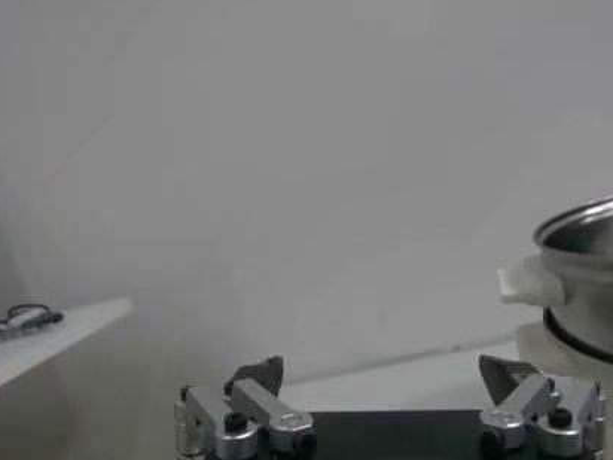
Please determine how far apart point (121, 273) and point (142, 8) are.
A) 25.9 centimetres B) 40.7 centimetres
B
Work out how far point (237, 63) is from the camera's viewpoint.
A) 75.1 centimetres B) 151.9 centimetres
A
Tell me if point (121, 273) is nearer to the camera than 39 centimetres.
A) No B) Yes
A
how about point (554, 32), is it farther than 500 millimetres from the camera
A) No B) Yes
B
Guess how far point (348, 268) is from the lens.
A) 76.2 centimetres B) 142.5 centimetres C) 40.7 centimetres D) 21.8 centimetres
A
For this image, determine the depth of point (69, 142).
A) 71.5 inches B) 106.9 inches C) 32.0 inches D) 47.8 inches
C
